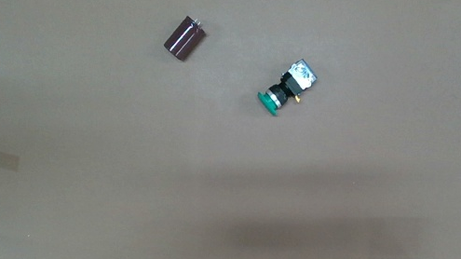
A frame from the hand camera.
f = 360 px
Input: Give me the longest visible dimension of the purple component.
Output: Approx. 5.5 centimeters.
